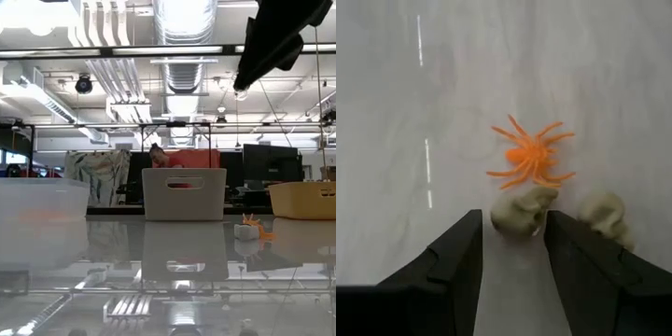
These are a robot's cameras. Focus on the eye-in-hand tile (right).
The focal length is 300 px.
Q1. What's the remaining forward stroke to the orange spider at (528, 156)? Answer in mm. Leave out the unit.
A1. 15

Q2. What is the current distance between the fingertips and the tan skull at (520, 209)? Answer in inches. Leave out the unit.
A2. 0.2

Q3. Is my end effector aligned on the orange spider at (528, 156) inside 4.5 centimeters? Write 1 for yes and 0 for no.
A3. 1

